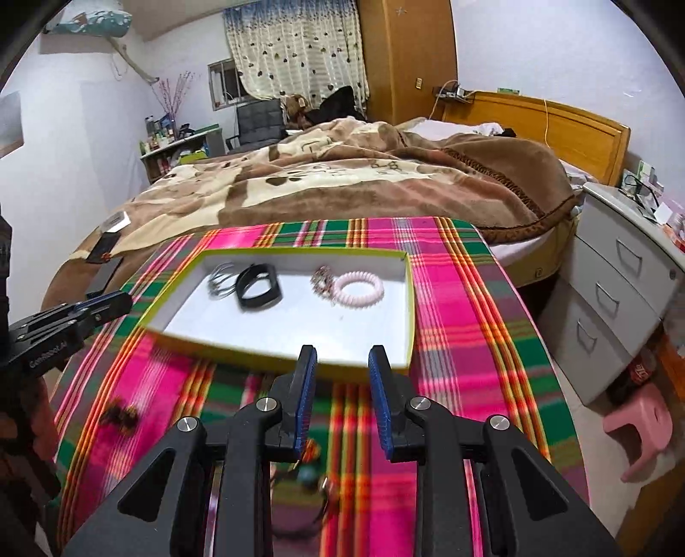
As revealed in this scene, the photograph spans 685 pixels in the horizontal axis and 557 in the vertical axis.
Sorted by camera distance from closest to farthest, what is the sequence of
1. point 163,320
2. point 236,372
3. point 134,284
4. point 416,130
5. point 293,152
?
point 236,372, point 163,320, point 134,284, point 293,152, point 416,130

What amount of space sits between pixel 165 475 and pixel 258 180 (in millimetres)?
908

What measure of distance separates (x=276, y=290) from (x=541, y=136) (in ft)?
4.530

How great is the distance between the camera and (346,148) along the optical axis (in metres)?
1.015

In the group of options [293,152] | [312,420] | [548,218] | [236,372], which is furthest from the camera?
[293,152]

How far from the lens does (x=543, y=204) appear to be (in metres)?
0.540

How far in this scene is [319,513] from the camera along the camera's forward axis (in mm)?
126

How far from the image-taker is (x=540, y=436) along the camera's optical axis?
0.140 metres

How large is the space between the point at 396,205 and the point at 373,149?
649mm

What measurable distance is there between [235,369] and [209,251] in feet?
0.637

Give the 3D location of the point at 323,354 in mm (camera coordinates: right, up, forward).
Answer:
(-15, -60, 230)

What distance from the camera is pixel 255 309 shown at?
28.1 centimetres

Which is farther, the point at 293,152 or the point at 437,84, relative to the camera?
the point at 437,84

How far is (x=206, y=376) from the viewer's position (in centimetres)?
21.7

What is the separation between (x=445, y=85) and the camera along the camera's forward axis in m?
1.398

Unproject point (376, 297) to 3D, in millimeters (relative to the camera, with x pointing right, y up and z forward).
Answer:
(38, -11, 279)

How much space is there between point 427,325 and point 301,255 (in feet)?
0.553

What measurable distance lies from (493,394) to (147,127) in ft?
10.031

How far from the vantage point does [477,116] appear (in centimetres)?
127.2

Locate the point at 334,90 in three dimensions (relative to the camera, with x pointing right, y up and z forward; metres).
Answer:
(-0.060, 1.942, 2.068)

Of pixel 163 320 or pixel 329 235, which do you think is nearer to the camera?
pixel 163 320

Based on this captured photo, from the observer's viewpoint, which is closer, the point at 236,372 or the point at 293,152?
the point at 236,372

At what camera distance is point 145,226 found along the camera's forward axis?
0.649 metres
